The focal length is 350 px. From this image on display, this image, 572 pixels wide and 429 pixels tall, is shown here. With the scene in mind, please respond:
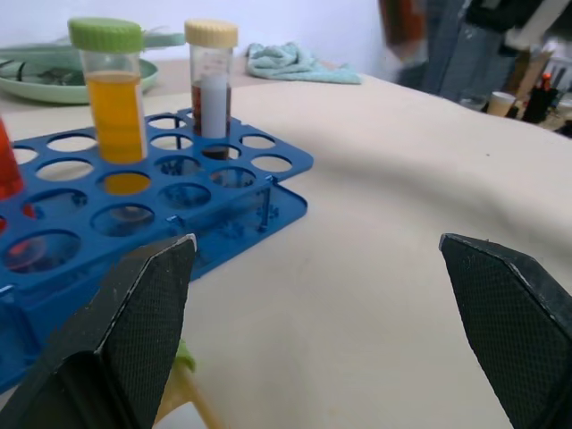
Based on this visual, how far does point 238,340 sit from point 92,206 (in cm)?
9.6

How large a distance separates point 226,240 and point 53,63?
1.167 feet

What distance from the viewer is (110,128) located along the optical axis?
7.79 inches

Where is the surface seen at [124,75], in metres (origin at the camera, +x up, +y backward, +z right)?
(0.077, -0.185, -0.086)

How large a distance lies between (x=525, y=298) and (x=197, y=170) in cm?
18.9

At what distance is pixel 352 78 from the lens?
0.66m

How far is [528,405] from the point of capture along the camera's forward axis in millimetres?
66

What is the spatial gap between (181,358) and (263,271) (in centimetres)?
8.2

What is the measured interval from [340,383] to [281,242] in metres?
0.10

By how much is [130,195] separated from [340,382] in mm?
138

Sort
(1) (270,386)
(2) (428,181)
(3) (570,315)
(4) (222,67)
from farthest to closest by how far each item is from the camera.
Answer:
1. (2) (428,181)
2. (4) (222,67)
3. (1) (270,386)
4. (3) (570,315)

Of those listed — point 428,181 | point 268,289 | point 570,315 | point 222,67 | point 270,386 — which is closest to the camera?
point 570,315

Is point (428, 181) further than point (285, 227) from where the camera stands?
Yes

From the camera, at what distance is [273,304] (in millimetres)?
187

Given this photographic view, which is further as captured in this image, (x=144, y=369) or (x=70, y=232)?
(x=70, y=232)

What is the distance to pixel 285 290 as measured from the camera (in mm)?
196

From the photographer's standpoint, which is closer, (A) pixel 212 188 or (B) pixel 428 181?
(A) pixel 212 188

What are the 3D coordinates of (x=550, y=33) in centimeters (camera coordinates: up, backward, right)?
(12.7, -23.5, 17.9)

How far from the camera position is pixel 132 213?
0.18 metres

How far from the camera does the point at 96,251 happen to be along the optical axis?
5.68 inches

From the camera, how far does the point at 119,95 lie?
0.618 ft

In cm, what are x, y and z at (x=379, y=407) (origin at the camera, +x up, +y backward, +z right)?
(-7.8, -14.4, 3.8)

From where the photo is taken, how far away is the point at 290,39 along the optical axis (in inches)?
32.18
